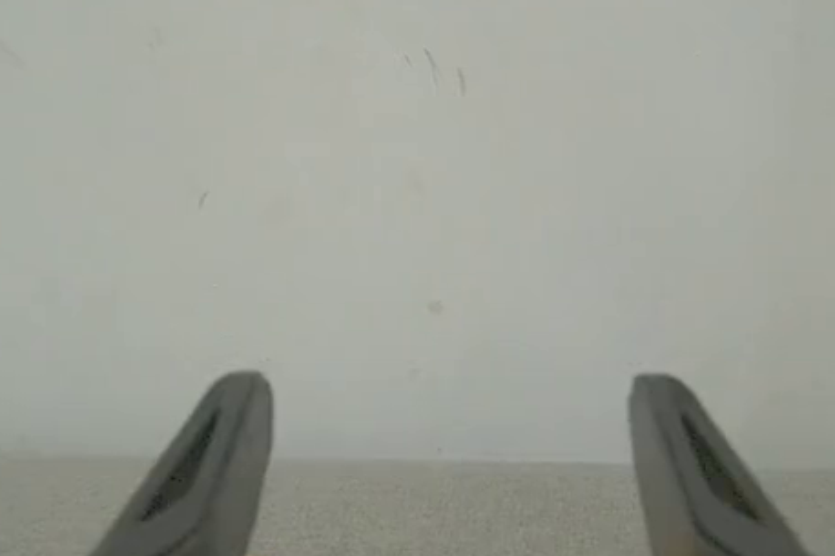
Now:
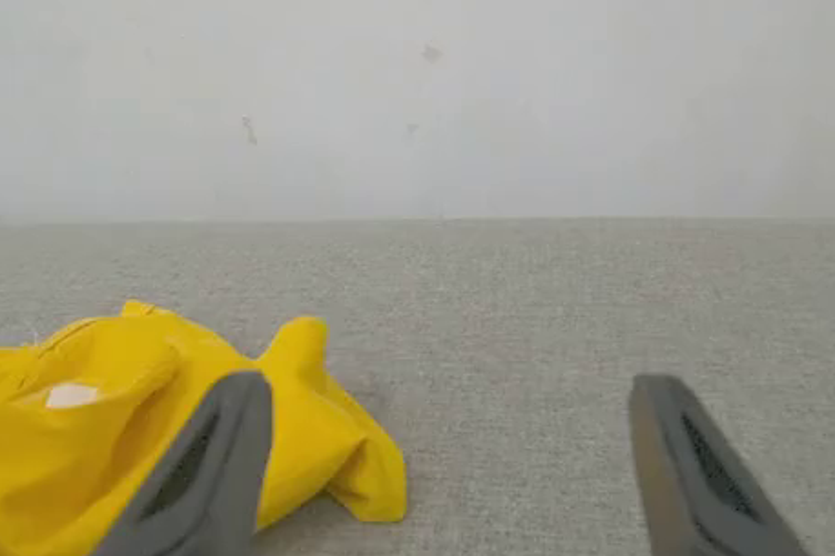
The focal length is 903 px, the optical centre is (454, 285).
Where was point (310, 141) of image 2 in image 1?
[321, 378]
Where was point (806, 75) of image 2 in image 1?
[768, 334]
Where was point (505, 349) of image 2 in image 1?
out of view
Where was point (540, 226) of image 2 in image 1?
[530, 477]
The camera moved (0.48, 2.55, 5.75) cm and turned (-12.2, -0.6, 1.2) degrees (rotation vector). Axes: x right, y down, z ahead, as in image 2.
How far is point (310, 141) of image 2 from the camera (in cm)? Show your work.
In image 1: (321, 378)
Lens distortion: small
Corrected for the turn = (321, 378) rotated by (12.2, 0.6, -1.2) degrees = (331, 188)
Disparity in y = 188 - 141 = 47 px
Pixels from centre = 188 - 285 = -97 px
Depth = (focal length * move down - pixels from centre * move ahead) / disparity = (903 * 2.55 - (-97) * 5.75) / 47 = (2302.65 - (-557.75)) / 47 = 2860.4 / 47 = 60.9 cm
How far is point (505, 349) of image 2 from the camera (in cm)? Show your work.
In image 1: out of view, so can't triangulate
Estimated depth ≈ 32.7 cm
